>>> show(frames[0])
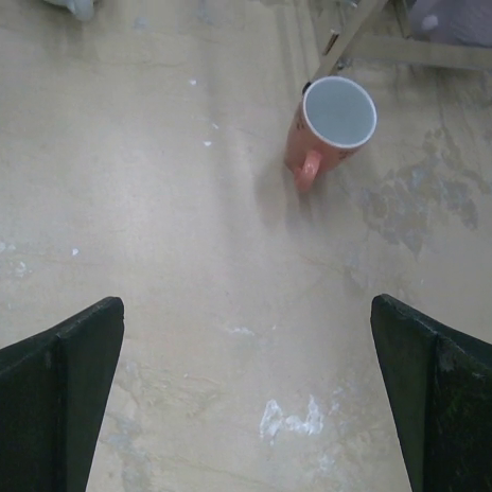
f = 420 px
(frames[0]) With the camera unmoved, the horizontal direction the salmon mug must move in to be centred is left.
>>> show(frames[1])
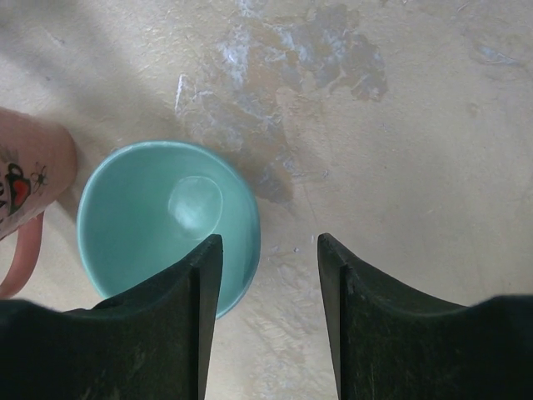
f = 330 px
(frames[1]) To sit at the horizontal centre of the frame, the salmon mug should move right.
